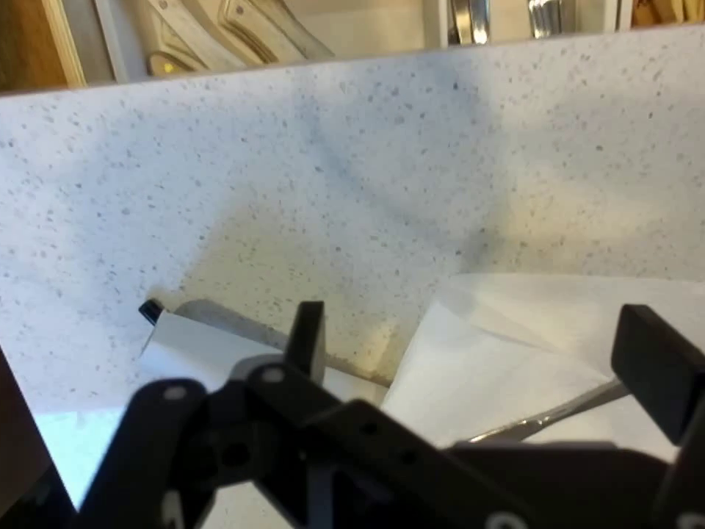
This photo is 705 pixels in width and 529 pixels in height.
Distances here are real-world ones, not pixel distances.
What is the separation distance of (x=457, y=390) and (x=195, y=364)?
173 millimetres

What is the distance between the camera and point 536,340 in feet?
1.168

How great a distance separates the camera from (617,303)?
34.8 centimetres

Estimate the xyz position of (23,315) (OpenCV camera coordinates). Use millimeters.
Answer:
(-214, 33, 358)

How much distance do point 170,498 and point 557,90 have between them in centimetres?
28.6

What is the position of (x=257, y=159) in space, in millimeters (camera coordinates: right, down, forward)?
(-54, -60, 311)

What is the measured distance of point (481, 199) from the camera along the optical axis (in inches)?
12.62

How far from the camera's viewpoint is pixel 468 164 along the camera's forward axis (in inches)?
12.27

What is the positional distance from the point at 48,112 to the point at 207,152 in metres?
0.086

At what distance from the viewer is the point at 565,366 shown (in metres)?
0.362

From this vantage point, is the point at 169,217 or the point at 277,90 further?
the point at 169,217

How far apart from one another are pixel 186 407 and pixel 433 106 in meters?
0.239

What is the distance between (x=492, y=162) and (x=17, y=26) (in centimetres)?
117.2

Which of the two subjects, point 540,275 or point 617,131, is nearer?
point 617,131

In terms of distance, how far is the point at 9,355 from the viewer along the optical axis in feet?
1.224

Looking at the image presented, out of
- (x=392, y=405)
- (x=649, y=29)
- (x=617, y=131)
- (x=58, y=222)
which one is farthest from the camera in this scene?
(x=392, y=405)

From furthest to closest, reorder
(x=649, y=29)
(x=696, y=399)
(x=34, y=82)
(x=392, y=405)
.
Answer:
(x=34, y=82) > (x=392, y=405) > (x=649, y=29) > (x=696, y=399)

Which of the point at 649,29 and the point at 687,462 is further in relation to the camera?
the point at 649,29

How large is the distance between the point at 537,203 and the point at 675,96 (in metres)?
0.092

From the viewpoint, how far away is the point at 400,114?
11.81 inches

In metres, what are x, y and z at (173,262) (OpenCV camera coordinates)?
(-0.111, -0.001, 0.340)

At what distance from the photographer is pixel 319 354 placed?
0.136 m

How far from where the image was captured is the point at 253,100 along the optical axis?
0.298m
